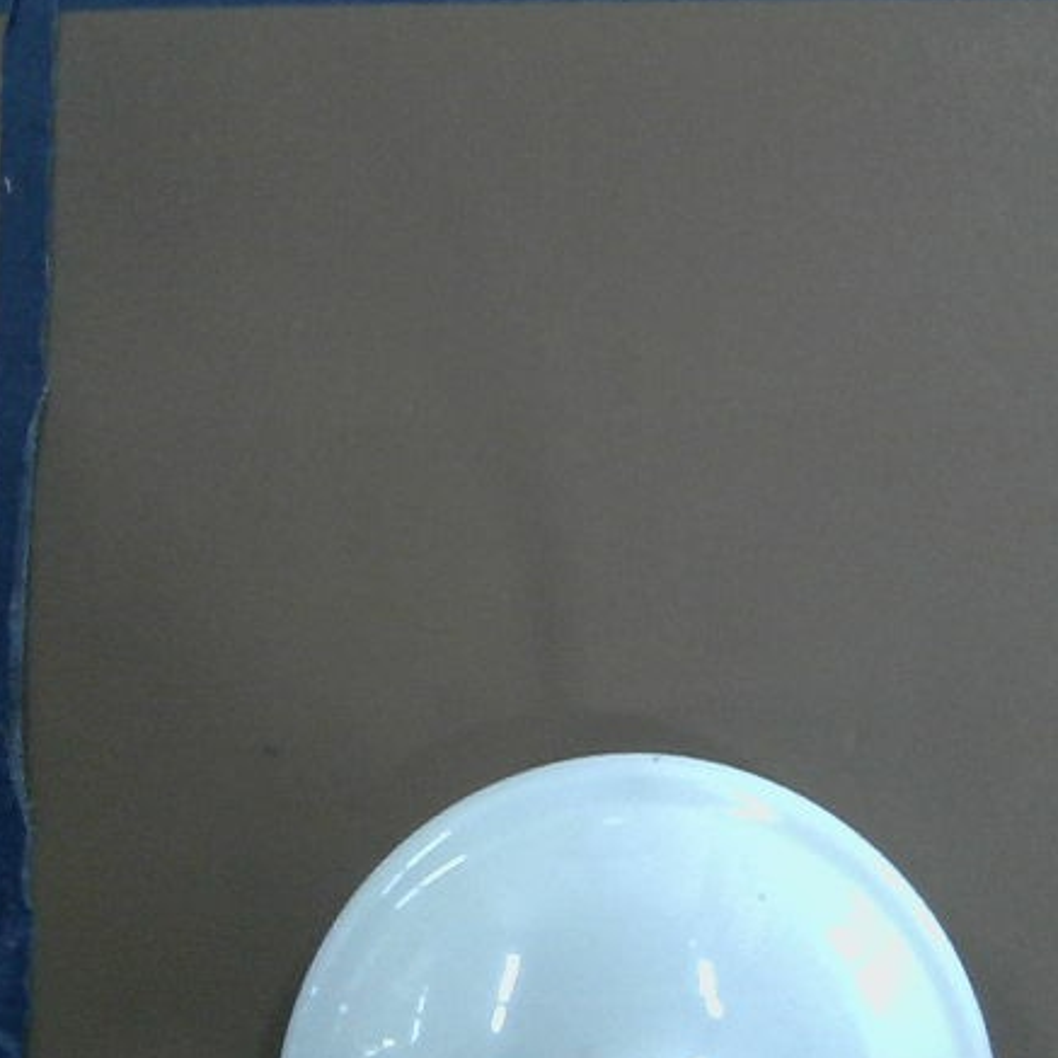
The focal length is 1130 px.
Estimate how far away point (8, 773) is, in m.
0.186
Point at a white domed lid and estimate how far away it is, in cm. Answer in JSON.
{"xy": [630, 950], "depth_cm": 17.4}
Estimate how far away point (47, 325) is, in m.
0.193
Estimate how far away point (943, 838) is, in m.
0.185
